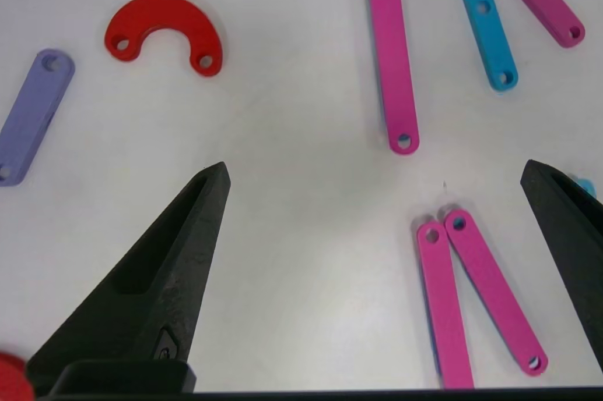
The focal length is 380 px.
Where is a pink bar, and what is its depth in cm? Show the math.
Location: (484, 273)
Edges: (451, 211), (538, 373)
Span in the image = √((538 - 451)² + (373 - 211)²) = 184 px
Actual span ≈ 12.9 cm
Distance = focal length · actual span / span in the image = 380 · 12.9 / 184 = 26.6 cm
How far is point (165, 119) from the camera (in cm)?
23.9
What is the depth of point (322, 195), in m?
0.250
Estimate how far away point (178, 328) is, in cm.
8.3
